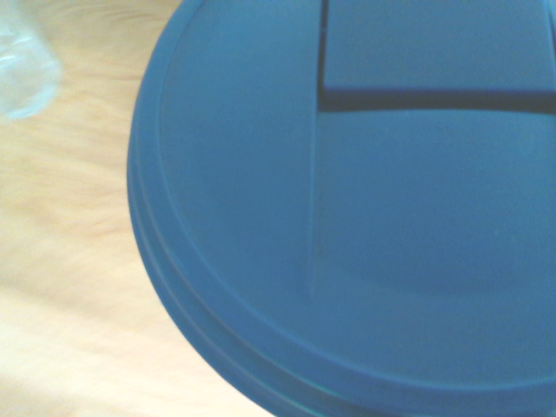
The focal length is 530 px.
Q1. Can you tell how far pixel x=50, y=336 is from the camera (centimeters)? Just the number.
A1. 39.4

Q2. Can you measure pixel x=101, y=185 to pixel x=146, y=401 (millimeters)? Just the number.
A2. 168

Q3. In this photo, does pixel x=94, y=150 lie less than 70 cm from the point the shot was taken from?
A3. Yep.

